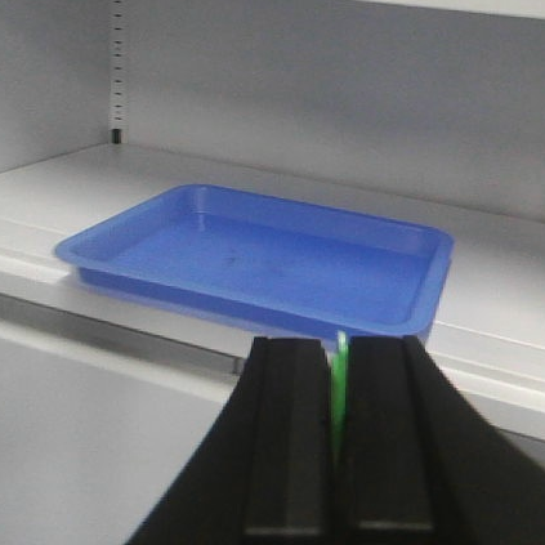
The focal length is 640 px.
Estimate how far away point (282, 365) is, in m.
0.108
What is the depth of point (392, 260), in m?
0.659
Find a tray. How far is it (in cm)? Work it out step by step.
Pixel: (304, 268)
Edge pixels: (91, 227), (438, 294)
Span in pixels = sqrt((438 - 91)**2 + (294 - 227)**2) = 353 px
Physical span ~ 32.2 cm
Distance from the camera = focal length * physical span / span in pixels = 640 * 32.2 / 353 = 58.4 cm
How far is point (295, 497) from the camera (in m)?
0.074
